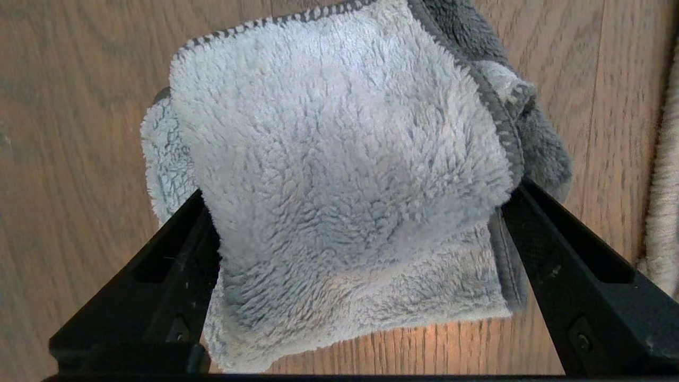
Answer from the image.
Input: In this image, is the rug near x=663, y=213 over 8.1 inches away from the camera? Yes or no?
Output: no
Input: Depth reading at the spot at pixel x=652, y=266 (inches)?
Output: It's 5.7 inches away.
Input: For the spot at pixel x=29, y=330 and the spot at pixel x=66, y=64, whose distance to the camera is larger?
Output: the spot at pixel x=29, y=330
Input: Depth of the spot at pixel x=99, y=213 from the viewer (inches)?
Output: It's roughly 5.7 inches from the lens.
